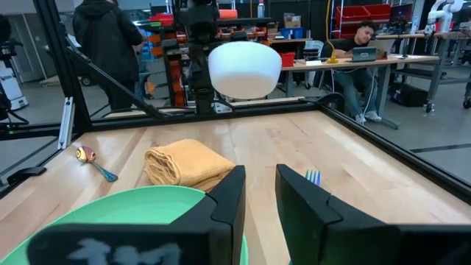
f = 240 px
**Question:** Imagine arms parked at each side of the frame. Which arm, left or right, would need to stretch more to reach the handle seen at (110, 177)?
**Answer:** right

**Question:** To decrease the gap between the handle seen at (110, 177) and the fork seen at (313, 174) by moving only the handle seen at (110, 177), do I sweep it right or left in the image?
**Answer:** right

